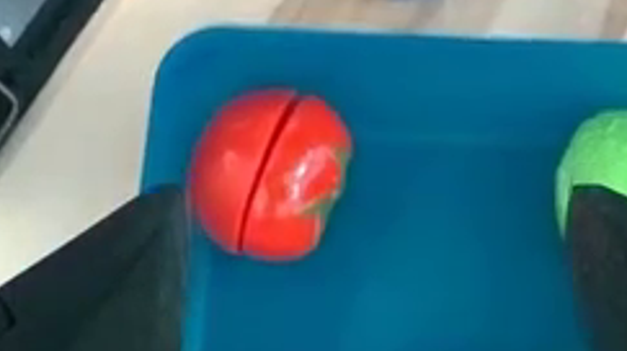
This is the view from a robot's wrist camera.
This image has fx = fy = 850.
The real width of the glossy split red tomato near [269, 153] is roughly 1.8 inches.
